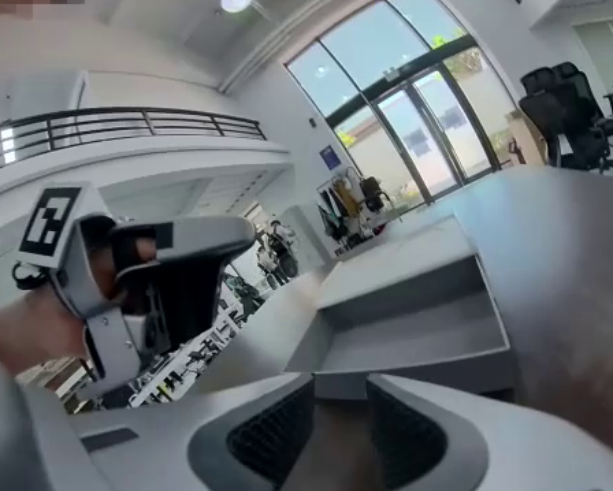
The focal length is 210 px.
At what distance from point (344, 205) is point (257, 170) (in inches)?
70.18

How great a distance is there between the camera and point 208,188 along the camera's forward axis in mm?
3367

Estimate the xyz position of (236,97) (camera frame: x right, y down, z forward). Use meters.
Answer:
(-1.841, -3.709, 4.659)

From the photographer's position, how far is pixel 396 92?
357.8 centimetres

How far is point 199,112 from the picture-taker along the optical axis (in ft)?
10.708

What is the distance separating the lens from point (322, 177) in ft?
14.652

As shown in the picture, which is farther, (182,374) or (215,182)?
(182,374)

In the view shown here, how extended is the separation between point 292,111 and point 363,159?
6.257 feet

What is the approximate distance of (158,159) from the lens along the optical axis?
6.869 ft

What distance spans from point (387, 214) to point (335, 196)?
1.414 m

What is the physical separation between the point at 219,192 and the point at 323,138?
243.5 cm

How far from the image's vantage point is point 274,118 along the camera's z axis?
4.475m

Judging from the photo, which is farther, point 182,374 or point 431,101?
point 182,374

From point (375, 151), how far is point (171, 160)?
3767 millimetres

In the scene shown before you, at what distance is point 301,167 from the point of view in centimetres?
459.5

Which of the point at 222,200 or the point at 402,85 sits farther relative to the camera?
the point at 222,200

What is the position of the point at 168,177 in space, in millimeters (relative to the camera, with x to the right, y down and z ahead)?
(-1609, -814, 2215)

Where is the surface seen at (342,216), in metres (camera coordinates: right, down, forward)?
(0.734, -0.598, 4.181)

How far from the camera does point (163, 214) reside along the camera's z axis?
130.27 inches

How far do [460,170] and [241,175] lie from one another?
4.589 m

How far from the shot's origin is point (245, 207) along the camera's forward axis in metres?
5.537
